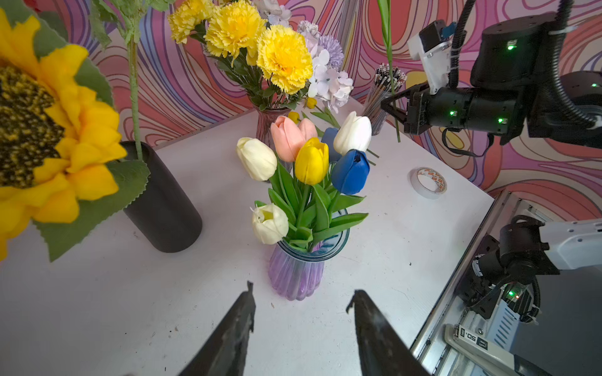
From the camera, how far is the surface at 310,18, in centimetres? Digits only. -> 69.4
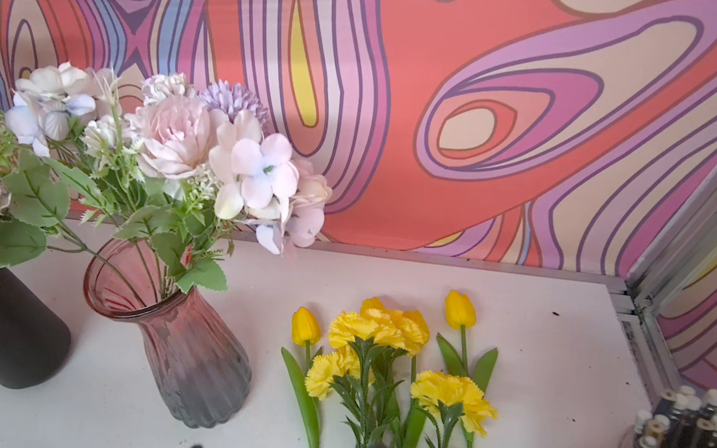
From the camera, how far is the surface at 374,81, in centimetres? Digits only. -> 46.9
